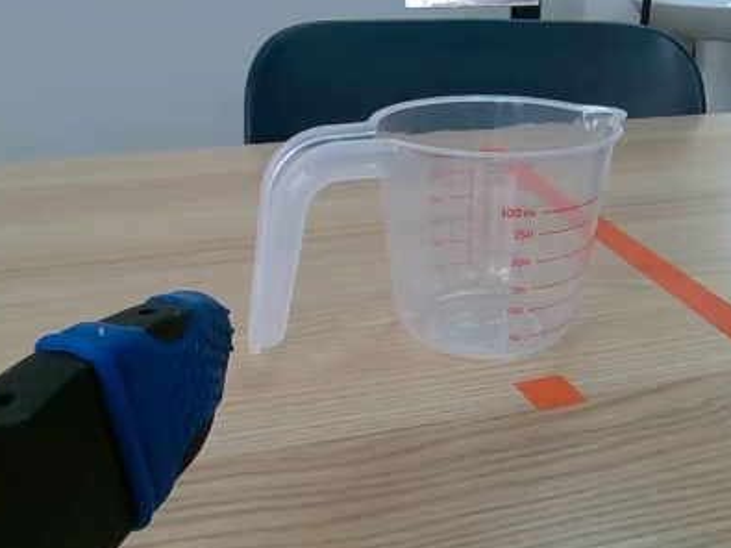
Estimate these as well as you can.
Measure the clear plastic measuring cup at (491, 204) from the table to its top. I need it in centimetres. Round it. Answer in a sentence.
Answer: It stands 9 cm high.
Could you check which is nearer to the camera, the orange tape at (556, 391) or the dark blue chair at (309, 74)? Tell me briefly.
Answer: Closer: the orange tape
